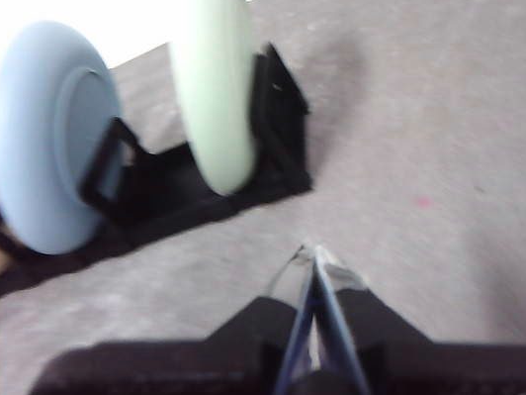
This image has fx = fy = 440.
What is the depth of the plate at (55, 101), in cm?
34.9
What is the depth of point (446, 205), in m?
0.293
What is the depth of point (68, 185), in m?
0.349
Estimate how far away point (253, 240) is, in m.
0.350
